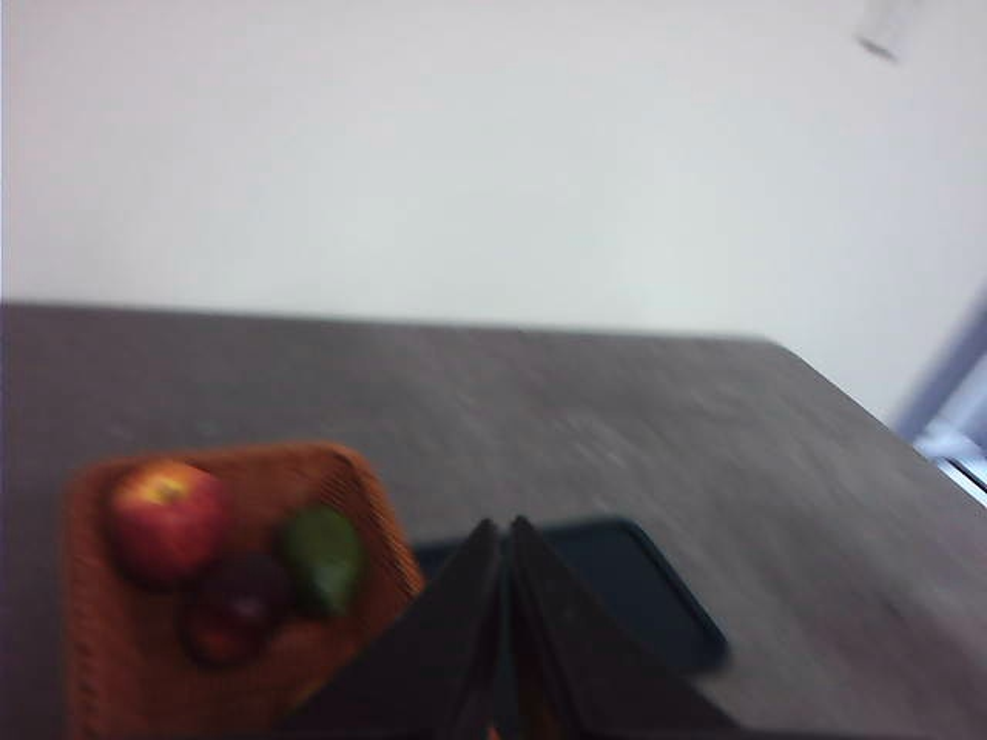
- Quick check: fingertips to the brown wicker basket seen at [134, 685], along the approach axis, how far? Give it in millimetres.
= 199
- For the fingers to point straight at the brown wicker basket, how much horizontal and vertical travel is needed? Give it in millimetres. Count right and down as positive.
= [-207, 230]
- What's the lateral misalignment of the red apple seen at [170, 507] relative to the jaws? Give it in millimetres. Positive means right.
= -202
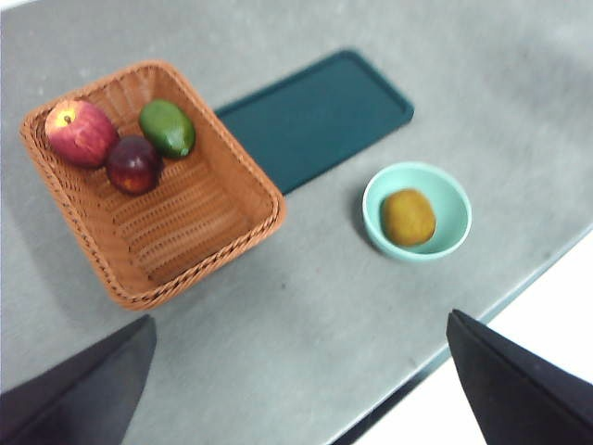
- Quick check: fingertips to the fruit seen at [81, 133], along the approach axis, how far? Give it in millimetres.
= 365
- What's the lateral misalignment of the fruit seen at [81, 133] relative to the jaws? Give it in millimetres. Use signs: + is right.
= -246
